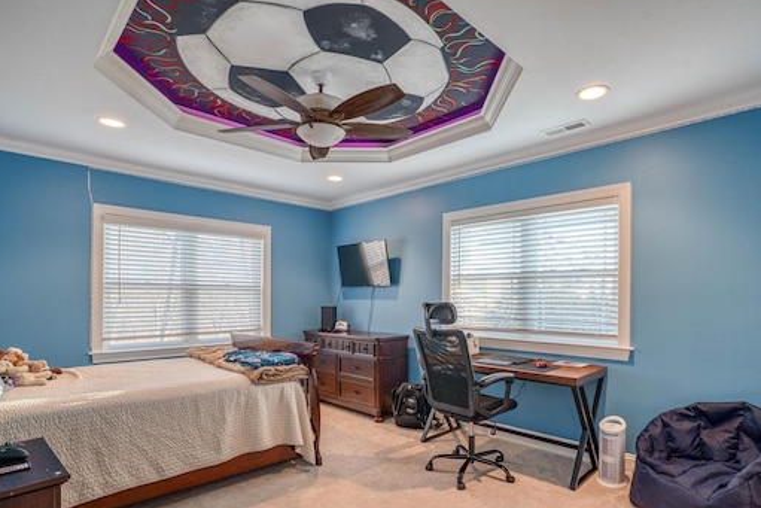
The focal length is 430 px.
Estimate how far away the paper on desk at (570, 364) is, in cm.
337.1
